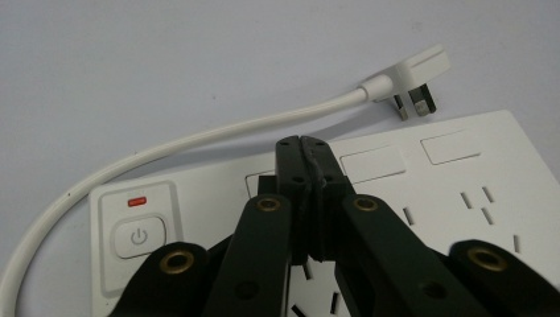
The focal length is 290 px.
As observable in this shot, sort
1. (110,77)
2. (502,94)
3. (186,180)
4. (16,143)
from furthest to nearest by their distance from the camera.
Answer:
(502,94) > (110,77) > (16,143) > (186,180)

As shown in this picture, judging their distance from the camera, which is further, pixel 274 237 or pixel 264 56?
pixel 264 56

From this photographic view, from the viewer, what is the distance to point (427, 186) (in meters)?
0.13

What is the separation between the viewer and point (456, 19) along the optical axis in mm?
221

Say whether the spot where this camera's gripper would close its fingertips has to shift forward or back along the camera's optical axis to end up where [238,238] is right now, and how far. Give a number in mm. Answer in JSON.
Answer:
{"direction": "back", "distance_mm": 50}

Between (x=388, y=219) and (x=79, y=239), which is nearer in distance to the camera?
(x=388, y=219)

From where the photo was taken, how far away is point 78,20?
7.03 inches

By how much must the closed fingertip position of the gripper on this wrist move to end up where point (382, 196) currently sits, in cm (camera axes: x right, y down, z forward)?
(3.5, 1.5, 1.5)

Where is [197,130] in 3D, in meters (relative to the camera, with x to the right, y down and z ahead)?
(-0.046, -0.016, 0.158)

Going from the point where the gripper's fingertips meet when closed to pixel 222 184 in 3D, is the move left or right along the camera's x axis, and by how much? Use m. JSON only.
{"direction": "left", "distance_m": 0.034}

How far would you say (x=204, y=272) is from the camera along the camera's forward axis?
0.06m

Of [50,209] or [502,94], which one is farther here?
[502,94]

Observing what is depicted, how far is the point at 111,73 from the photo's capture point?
166 mm

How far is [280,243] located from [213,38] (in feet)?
0.54

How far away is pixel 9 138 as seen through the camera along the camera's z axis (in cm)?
14.4

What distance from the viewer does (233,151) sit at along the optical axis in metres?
0.16

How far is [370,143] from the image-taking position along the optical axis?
13.7 centimetres

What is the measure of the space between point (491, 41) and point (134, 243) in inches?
10.61

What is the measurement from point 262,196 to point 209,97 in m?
0.11

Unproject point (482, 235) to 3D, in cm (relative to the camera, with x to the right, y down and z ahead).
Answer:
(8.9, 3.4, 12.5)

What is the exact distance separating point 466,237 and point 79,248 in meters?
0.17

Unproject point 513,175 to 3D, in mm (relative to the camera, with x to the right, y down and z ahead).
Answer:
(114, 8, 139)

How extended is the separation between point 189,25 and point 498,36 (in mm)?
230

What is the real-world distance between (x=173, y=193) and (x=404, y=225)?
0.09 meters

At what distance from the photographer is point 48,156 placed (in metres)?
0.14

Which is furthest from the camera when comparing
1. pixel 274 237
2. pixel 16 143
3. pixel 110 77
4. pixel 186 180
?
pixel 110 77

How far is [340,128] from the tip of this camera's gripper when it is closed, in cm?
6.5
